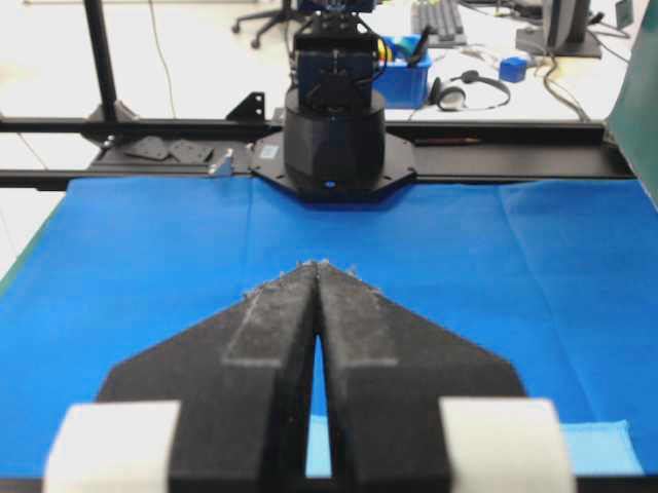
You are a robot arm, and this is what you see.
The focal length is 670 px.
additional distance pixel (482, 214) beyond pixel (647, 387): 22.2 cm.
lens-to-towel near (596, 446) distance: 48.2 cm.
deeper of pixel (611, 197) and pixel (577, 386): Pixel (611, 197).
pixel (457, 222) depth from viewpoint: 74.1 cm.
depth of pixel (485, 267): 66.8 cm.
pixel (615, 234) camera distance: 72.1 cm.
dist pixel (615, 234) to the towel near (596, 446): 31.1 cm.
